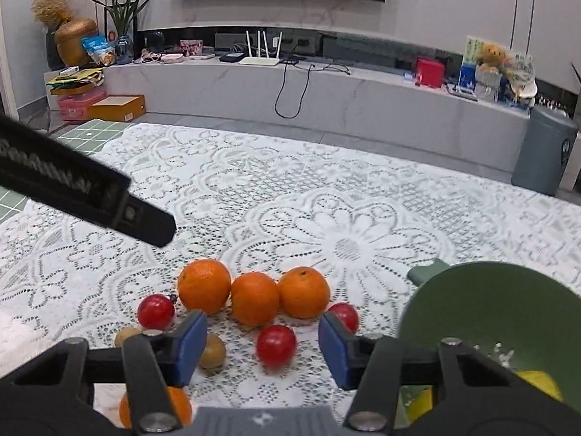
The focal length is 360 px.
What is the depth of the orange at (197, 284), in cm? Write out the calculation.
Actual size ≈ 4.4 cm
Opposite edges: (177, 280), (230, 291)
Size in pixels = sqrt((230 - 177)^2 + (291 - 280)^2) = 54 px
Distance = focal length * actual size / size in pixels = 360 * 4.4 / 54 = 29.3 cm
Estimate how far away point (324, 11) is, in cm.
161.3
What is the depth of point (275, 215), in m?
0.430
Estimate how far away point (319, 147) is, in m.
0.598
